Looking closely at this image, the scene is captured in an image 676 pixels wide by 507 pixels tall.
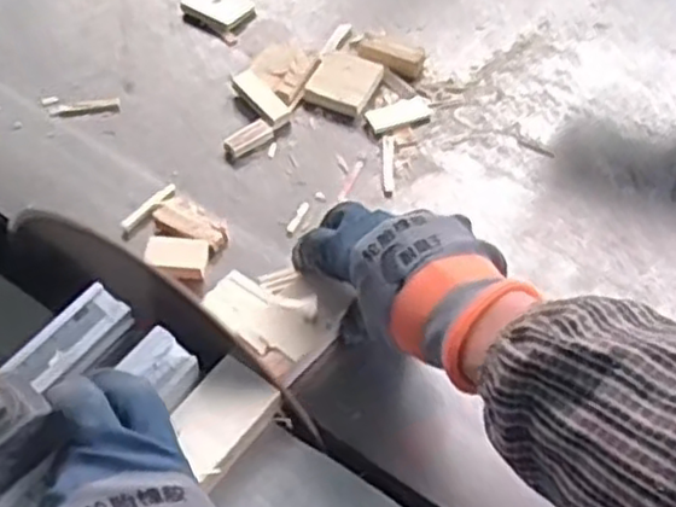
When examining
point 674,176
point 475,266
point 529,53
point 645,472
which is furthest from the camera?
point 529,53

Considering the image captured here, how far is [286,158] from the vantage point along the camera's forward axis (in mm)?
634

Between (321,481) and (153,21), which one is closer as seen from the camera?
(321,481)

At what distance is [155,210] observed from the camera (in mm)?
596

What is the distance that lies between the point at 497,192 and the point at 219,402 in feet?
0.870

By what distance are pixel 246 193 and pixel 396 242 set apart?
0.589 feet

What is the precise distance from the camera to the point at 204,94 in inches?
26.53

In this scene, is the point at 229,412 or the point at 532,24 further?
the point at 532,24

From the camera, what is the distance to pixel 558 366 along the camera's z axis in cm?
35.4

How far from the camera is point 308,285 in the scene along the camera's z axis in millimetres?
534

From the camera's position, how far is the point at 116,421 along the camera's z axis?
0.404 metres

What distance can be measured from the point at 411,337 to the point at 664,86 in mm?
375

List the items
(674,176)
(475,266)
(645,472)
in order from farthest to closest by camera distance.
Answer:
1. (674,176)
2. (475,266)
3. (645,472)

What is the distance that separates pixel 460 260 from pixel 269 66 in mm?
295

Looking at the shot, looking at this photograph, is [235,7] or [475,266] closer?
[475,266]

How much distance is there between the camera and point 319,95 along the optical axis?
2.180 feet

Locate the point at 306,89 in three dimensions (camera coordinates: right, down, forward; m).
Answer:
(-0.025, -0.129, 0.667)

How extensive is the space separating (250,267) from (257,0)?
294 millimetres

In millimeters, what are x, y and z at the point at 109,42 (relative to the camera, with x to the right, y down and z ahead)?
(-190, -176, 712)

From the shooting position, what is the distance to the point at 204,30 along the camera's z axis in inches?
28.40

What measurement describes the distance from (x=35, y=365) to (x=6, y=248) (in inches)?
6.85

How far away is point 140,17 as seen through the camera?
730 mm

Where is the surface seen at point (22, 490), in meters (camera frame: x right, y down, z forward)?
(-0.155, 0.117, 0.422)
